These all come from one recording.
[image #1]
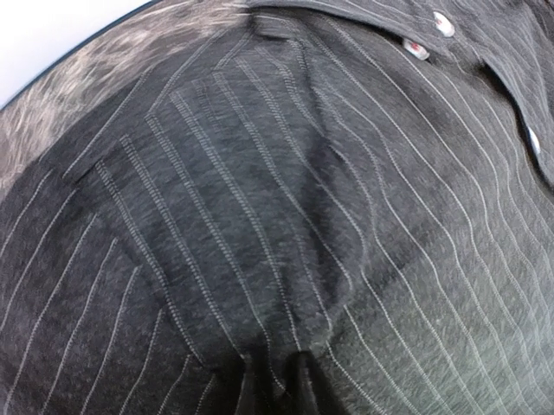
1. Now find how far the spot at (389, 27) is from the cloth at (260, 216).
5.0 inches.
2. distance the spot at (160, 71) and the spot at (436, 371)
7.3 inches.
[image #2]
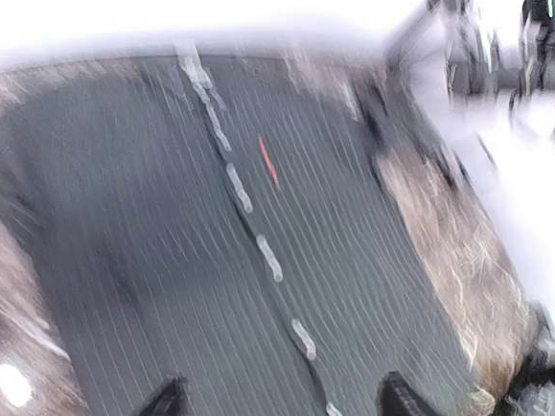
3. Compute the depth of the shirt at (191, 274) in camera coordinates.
11.4 inches.
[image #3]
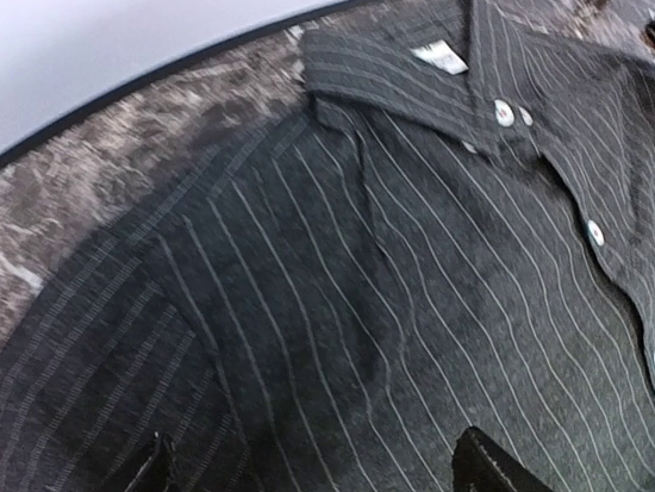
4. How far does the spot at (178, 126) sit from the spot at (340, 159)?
3.4 inches.
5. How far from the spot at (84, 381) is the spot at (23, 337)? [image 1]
1.4 inches.
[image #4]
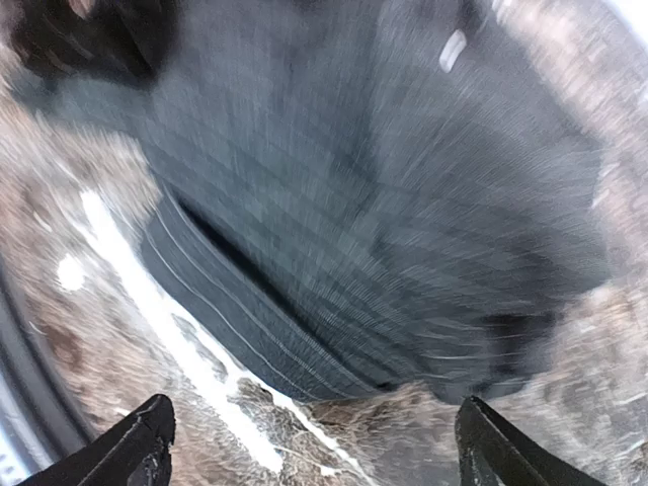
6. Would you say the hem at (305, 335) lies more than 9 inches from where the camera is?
Nope.
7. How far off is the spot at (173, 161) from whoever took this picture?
6.9 inches.
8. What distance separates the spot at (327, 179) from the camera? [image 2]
16.7 inches.
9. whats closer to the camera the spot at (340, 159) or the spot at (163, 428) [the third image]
The spot at (163, 428).
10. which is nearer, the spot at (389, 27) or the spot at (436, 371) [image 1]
The spot at (436, 371).
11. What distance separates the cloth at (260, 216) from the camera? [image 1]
4.4 inches.
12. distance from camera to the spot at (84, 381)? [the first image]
3.6 inches.
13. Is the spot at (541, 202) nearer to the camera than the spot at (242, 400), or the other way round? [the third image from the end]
The spot at (242, 400).
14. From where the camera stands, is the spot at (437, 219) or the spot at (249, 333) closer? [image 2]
The spot at (249, 333).
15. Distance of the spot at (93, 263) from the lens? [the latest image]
7.0 inches.
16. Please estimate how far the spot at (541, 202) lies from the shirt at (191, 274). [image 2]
27.1 inches.
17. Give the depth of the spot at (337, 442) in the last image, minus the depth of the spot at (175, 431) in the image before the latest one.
1.9 inches.
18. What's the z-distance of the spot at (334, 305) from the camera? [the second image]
13.1 inches.
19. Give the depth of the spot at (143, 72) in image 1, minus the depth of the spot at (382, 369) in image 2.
-7.6 inches.
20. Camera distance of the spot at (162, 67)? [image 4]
7.3 inches.
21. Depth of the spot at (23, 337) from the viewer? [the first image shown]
3.6 inches.
